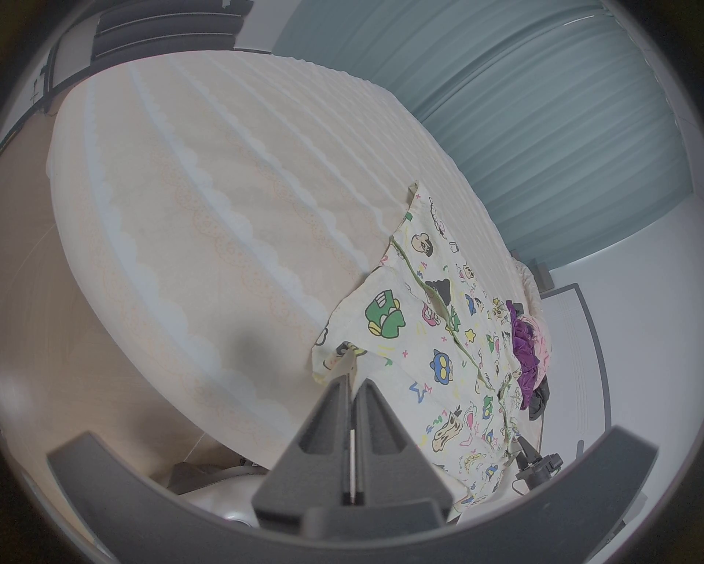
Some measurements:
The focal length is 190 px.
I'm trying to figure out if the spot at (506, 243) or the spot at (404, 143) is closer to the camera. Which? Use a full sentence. Between the spot at (506, 243) and the spot at (404, 143), the one that comes first in depth is the spot at (404, 143).
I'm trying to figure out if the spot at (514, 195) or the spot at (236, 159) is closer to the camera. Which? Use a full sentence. Between the spot at (514, 195) and the spot at (236, 159), the one that comes first in depth is the spot at (236, 159).
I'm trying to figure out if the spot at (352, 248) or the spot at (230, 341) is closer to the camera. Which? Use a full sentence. Between the spot at (352, 248) and the spot at (230, 341), the one that comes first in depth is the spot at (230, 341).
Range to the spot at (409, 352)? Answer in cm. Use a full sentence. As far as I can tell, the spot at (409, 352) is 18.2 cm from the camera.
